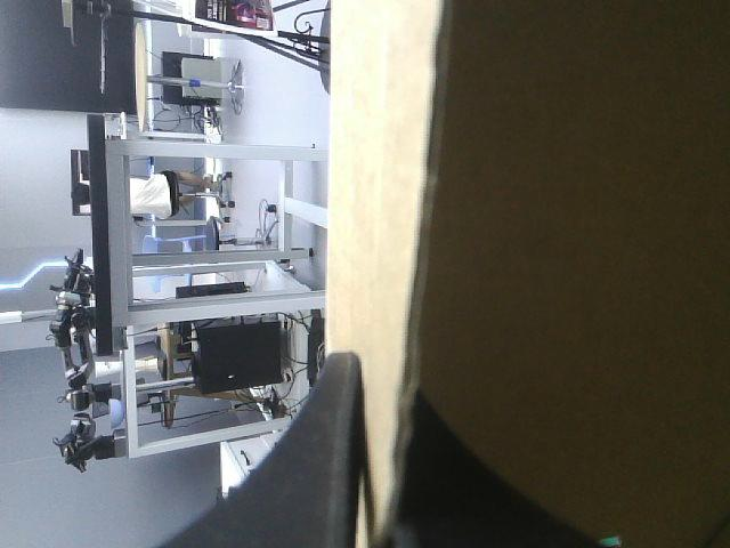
**Question:** Where along the depth axis is the spot at (x=111, y=331), counting from the camera? I need it in centimetres.
**Answer:** Close to 62.9 cm.

**Question:** Camera distance of the spot at (x=180, y=341)? I need it in centimetres.
**Answer:** Looks like 71.8 cm.

**Question:** Depth reading at the spot at (x=390, y=412)? I need it in centimetres.
**Answer:** Close to 9.0 cm.

**Question:** Can you tell how far the spot at (x=305, y=316) is from the camera? I need it in centimetres.
**Answer:** The depth is 76.4 cm.

